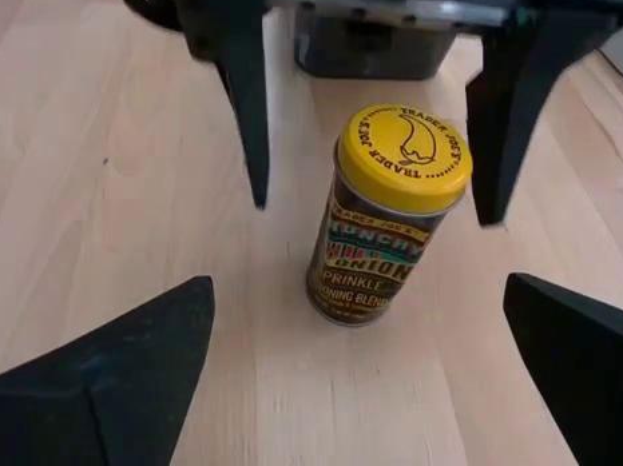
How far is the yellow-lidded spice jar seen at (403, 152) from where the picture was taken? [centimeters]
14.8cm.
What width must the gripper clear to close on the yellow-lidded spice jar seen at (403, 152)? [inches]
I'd put it at 1.7in.
